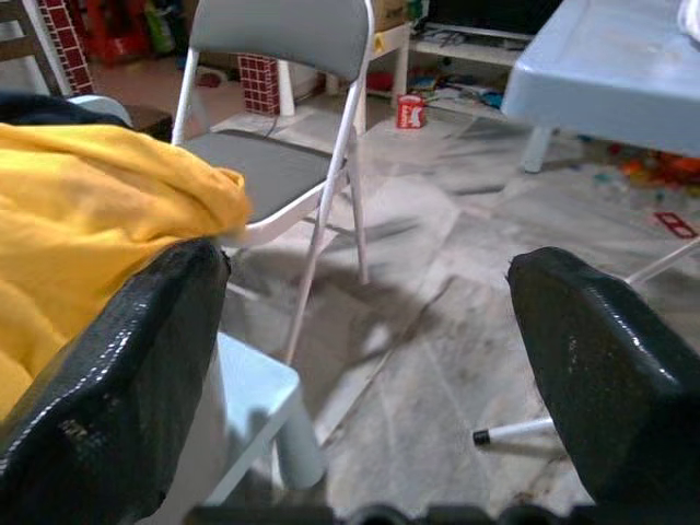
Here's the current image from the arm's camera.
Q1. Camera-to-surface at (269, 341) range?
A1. 1060 mm

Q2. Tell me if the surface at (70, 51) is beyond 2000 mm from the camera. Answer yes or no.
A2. no

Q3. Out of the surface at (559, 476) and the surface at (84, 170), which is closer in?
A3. the surface at (84, 170)

